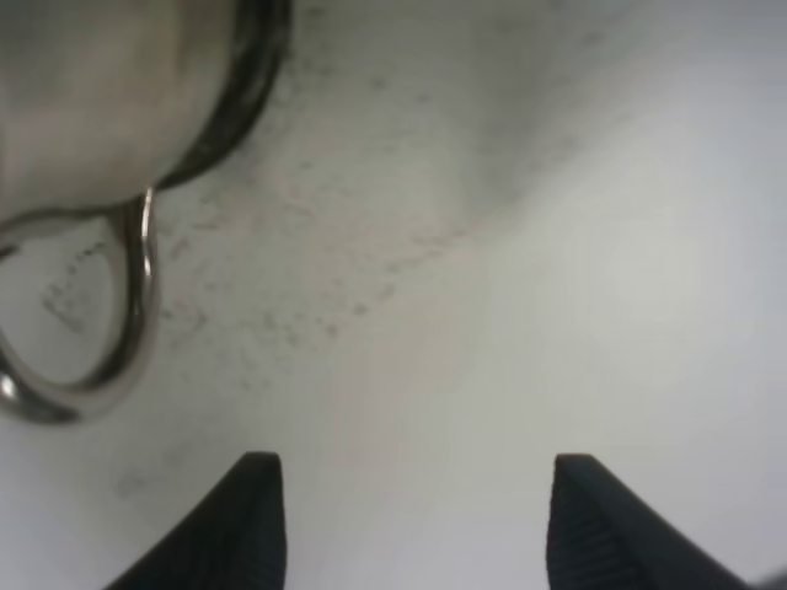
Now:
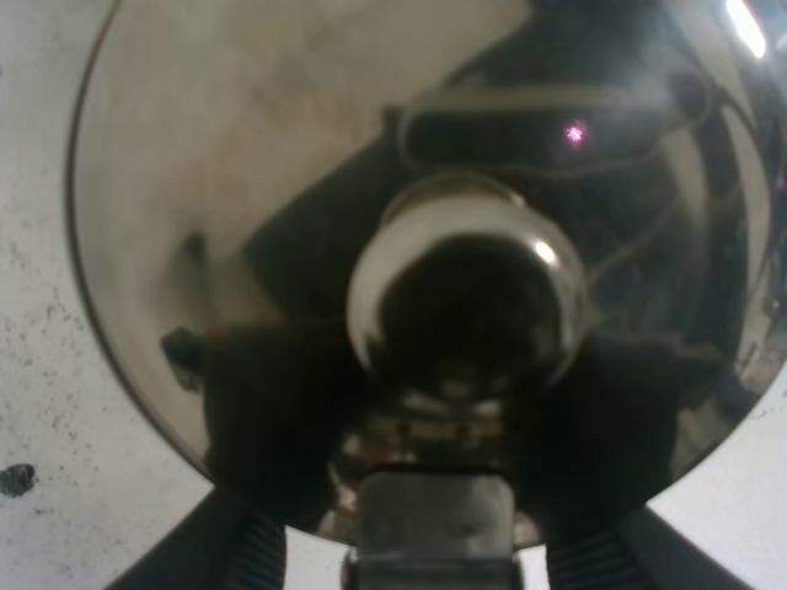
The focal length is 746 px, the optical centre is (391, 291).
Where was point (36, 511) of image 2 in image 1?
out of view
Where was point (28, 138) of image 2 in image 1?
out of view
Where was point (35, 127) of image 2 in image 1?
out of view
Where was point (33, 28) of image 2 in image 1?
out of view
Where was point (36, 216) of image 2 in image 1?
out of view
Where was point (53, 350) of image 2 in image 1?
out of view
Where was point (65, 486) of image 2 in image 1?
out of view
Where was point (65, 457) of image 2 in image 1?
out of view
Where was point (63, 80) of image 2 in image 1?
out of view
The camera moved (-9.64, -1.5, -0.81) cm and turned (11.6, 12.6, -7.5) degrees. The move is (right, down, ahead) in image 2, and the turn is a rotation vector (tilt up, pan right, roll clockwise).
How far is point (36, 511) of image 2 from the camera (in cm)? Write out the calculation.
In image 1: out of view, so can't triangulate
Estimated depth ≈ 18.8 cm
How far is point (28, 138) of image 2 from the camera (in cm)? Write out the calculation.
In image 1: out of view, so can't triangulate
Estimated depth ≈ 16.2 cm
